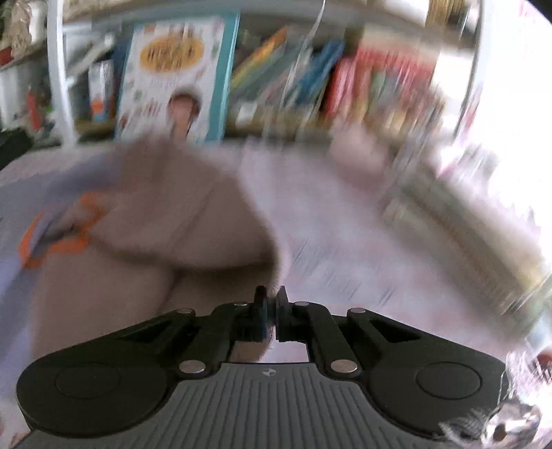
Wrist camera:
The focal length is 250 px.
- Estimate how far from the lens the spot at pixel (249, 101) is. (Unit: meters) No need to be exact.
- It's 0.51 m away.
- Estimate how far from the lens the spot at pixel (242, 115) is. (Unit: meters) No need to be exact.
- It's 0.48 m away.
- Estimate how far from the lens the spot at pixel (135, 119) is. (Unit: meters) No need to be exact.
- It's 0.45 m away.
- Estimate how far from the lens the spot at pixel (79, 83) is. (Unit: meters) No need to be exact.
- It's 0.44 m away.
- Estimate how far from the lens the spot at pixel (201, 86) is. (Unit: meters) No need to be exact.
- It's 0.43 m away.
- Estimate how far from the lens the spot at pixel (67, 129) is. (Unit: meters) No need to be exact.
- It's 0.46 m away.
